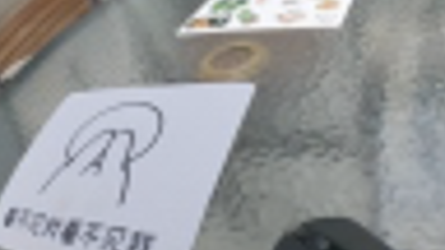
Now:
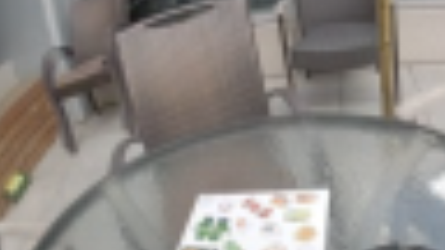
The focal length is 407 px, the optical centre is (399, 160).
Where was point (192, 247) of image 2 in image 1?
[203, 18]
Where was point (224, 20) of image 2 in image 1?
out of view
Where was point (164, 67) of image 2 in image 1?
out of view
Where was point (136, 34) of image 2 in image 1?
out of view
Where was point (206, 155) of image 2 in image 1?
out of view
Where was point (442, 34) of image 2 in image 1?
out of view
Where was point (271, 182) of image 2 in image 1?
out of view
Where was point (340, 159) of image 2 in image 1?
out of view
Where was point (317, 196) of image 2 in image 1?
out of view
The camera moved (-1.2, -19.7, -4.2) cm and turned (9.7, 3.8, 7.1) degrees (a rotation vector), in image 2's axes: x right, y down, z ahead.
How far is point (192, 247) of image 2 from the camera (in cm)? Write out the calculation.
Same point in image 1: (203, 18)
Lens distortion: too large to triangulate
Depth by eye ~ 51.4 cm
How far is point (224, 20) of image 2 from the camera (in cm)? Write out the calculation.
Same point in image 1: out of view, so can't triangulate
Depth by eye ~ 126.3 cm
